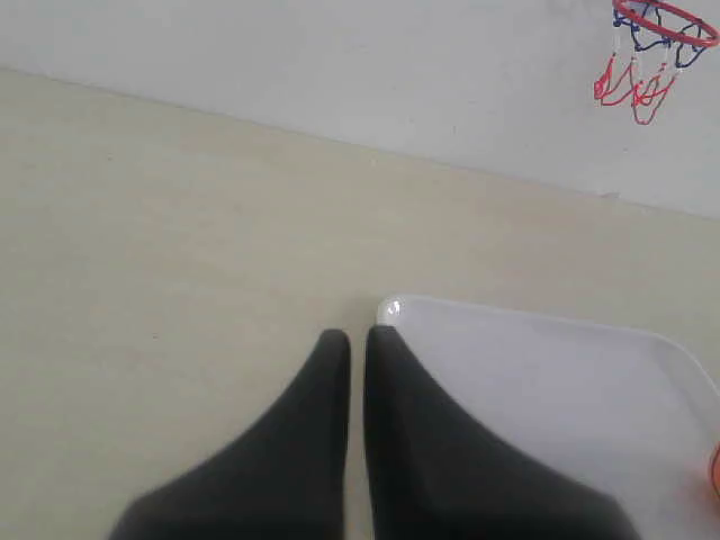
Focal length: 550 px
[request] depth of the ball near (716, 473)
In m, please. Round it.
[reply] 0.35 m.
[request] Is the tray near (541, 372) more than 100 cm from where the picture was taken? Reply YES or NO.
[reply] NO.
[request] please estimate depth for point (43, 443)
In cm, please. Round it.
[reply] 29 cm.
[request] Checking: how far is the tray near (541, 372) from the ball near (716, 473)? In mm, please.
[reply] 118 mm.
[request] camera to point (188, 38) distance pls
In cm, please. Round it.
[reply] 62 cm.
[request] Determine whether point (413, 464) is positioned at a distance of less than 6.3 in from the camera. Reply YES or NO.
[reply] YES.
